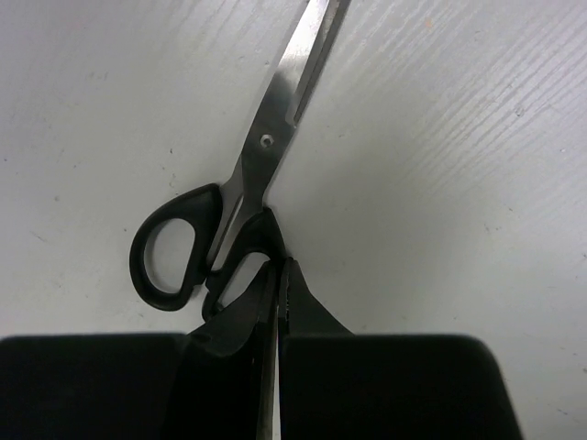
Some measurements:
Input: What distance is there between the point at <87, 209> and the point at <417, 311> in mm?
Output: About 147 mm apart.
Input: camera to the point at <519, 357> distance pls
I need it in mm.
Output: It's roughly 169 mm from the lens.
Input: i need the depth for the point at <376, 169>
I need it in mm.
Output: Roughly 132 mm.
